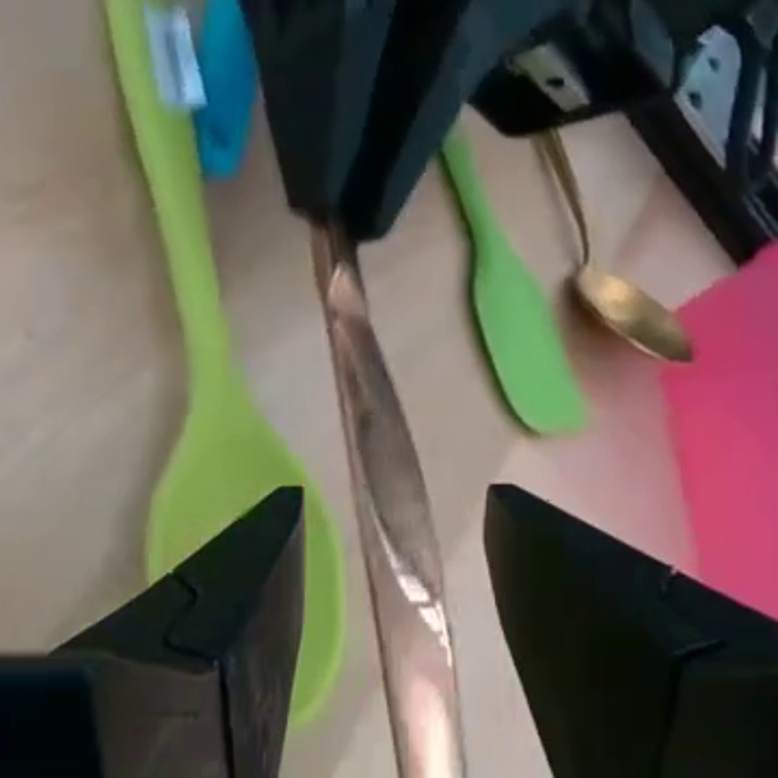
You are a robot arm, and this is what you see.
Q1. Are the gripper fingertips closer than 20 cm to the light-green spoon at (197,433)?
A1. yes

